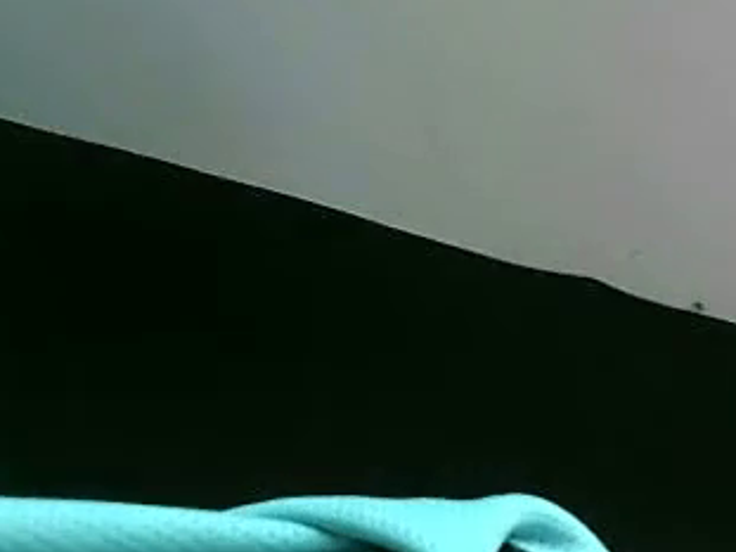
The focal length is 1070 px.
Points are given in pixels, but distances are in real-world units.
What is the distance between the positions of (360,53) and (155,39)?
7.8cm

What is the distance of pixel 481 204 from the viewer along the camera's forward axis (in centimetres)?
45.7

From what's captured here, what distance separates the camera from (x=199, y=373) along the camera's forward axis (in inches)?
16.03

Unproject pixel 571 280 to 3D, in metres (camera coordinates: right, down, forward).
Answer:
(0.091, 0.002, 0.475)

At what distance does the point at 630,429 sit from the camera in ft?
1.393

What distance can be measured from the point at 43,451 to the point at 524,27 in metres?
0.222

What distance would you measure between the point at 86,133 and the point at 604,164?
214 mm

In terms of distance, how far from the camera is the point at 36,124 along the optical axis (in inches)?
18.58

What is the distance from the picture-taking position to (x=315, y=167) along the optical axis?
0.460m

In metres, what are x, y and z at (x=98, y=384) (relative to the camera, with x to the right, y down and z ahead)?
(-0.095, 0.039, 0.397)

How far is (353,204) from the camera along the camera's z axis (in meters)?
0.471

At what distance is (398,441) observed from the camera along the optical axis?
1.317 ft

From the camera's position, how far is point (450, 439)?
40.6 cm

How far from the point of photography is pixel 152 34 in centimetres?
42.6

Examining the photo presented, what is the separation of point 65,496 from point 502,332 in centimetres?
18.2

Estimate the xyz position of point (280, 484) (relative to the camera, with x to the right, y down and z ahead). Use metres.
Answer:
(-0.031, 0.074, 0.381)

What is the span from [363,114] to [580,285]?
0.123 metres

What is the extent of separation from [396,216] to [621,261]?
0.100 meters
